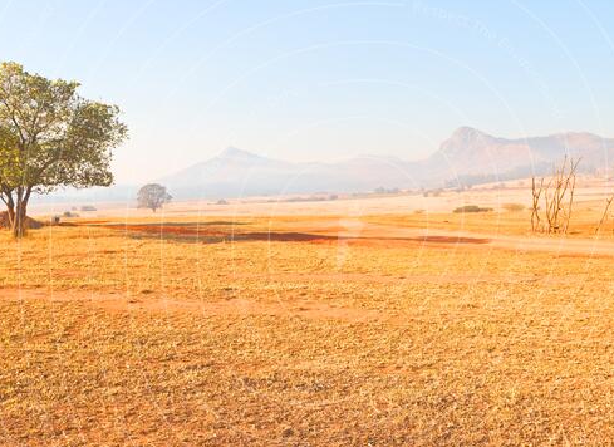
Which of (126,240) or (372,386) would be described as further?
(126,240)

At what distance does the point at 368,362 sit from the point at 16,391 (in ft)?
23.8

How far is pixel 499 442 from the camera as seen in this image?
28.3ft

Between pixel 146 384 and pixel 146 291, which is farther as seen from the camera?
pixel 146 291

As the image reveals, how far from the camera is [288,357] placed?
13.8 meters

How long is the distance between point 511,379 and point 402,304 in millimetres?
8199

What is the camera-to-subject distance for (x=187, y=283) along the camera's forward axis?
2381 cm

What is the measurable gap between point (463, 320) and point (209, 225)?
4546cm

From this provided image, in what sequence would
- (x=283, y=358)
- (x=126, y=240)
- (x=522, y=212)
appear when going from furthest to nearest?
1. (x=522, y=212)
2. (x=126, y=240)
3. (x=283, y=358)

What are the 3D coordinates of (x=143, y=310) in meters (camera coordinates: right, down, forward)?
(-5.15, 2.80, 18.65)

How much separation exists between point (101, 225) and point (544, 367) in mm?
53946

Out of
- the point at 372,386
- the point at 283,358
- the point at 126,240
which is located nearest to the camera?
the point at 372,386

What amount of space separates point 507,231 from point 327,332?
1423 inches

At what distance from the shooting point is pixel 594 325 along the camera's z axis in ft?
52.2

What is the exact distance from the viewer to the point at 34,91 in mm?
38182

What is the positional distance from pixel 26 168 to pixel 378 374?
1312 inches

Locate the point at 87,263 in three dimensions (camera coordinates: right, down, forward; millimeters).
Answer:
(-10708, 2004, 29224)

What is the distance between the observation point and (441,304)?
19.6 meters

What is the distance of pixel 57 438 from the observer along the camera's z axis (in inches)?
361

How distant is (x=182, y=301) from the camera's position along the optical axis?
66.2ft

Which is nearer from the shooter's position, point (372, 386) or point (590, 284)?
point (372, 386)

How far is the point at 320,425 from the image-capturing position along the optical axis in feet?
31.5

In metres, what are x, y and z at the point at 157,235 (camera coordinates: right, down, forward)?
(-11.23, 1.00, 44.96)
